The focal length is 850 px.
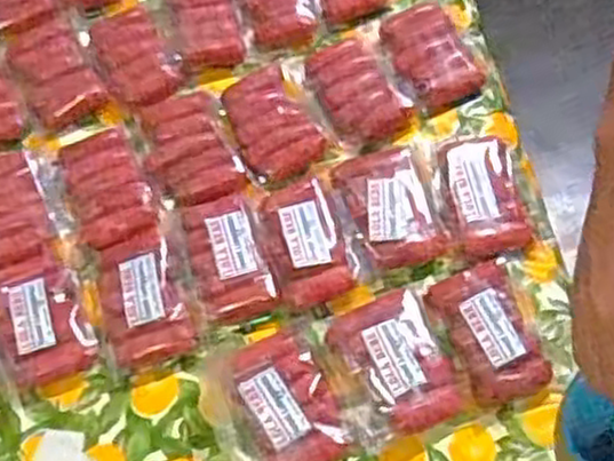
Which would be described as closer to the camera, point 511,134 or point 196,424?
point 196,424

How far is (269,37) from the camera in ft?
3.183

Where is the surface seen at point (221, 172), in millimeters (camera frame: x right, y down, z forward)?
(-86, -60, 890)

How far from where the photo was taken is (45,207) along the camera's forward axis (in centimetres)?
89.7

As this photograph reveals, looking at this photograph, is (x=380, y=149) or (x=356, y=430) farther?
(x=380, y=149)

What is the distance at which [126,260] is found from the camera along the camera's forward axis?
0.856 m

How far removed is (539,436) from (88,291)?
0.449 meters

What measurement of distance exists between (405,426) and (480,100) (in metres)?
0.367

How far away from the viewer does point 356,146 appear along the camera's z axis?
2.921 feet

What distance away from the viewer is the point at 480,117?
0.896 metres

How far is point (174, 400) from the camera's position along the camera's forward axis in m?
0.810

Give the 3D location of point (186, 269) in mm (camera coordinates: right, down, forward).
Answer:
(-115, 38, 850)

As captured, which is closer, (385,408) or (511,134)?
(385,408)

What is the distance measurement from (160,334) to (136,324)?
24mm

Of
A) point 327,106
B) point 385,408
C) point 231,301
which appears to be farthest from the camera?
point 327,106

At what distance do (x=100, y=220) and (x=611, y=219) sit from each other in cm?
56.9

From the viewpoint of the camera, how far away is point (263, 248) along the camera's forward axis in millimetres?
837

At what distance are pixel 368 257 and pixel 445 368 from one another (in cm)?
13.2

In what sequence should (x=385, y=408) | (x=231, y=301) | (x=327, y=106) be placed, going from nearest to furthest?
(x=385, y=408), (x=231, y=301), (x=327, y=106)

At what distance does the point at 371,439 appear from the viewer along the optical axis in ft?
2.432

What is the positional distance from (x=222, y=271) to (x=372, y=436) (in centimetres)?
21.8

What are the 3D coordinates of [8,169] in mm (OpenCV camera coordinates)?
(-307, -63, 928)

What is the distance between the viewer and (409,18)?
0.936 metres
